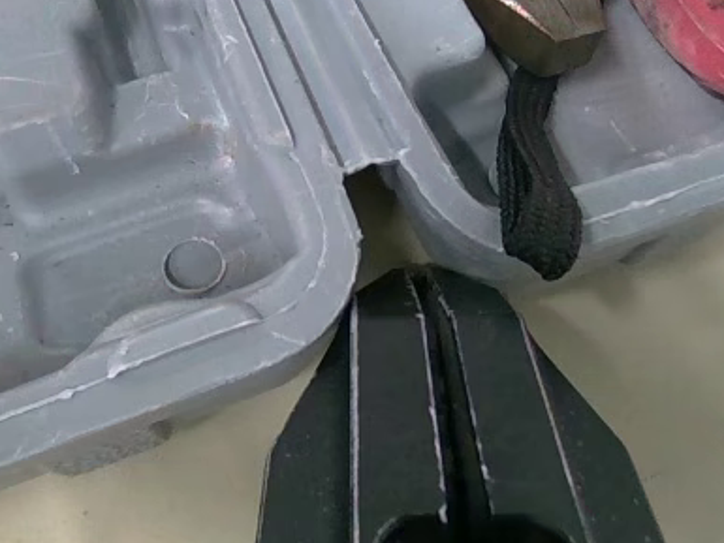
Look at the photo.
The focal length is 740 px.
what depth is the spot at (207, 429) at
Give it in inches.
4.1 inches

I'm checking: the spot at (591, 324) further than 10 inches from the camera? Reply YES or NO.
NO

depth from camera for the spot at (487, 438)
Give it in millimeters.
65 millimeters

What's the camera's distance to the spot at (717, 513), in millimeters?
104 millimeters

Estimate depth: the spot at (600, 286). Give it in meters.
0.117 meters

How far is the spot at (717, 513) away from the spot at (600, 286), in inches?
1.4 inches

